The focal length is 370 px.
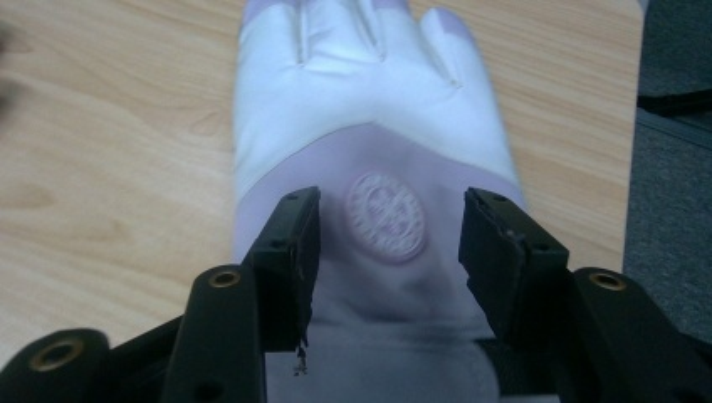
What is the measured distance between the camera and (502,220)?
80 millimetres

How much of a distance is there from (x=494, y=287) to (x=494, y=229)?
0.041 feet

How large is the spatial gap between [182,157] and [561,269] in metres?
0.151

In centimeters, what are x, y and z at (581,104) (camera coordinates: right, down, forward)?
(11.4, -4.9, 18.3)

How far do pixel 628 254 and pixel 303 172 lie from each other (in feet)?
3.188

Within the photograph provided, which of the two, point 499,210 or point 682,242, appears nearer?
point 499,210

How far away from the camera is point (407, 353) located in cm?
8.8

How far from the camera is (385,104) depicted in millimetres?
110

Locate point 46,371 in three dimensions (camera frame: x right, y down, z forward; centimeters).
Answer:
(-4.2, 2.3, 5.0)

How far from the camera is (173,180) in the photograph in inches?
6.14

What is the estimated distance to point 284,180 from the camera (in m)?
0.101

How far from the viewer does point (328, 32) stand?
0.146 meters

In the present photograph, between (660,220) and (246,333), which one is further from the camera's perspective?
(660,220)

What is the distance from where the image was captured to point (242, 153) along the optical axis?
11.6 cm

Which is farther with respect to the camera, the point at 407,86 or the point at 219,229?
the point at 219,229

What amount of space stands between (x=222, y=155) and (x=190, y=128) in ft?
0.073

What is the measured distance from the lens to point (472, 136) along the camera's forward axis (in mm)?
113

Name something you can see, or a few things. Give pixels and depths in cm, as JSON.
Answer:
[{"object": "round emblem", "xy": [387, 217], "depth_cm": 9.8}]
